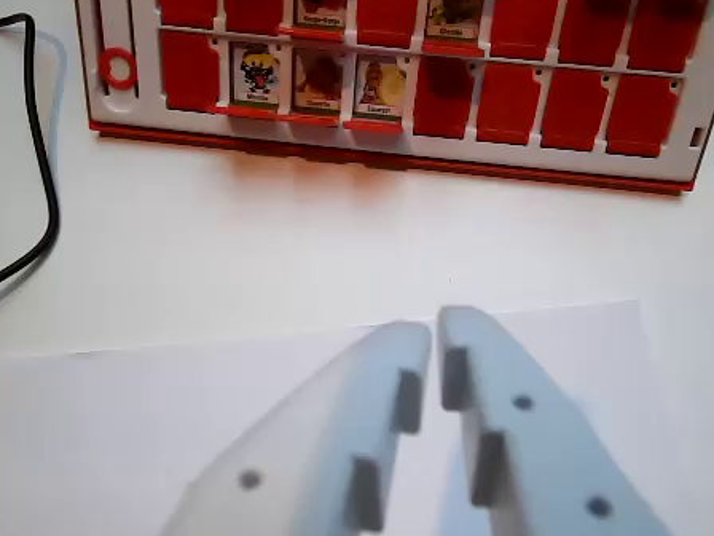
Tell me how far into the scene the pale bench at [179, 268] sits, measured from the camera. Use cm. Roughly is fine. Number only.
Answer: 27
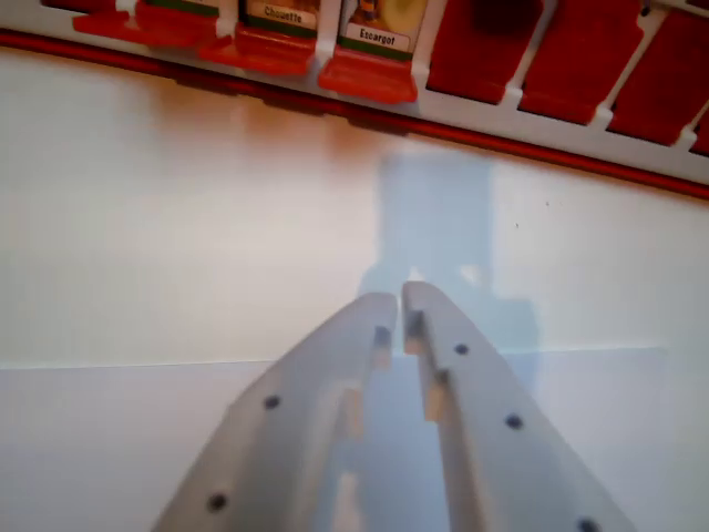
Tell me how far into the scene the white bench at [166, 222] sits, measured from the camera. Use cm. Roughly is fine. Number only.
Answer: 14
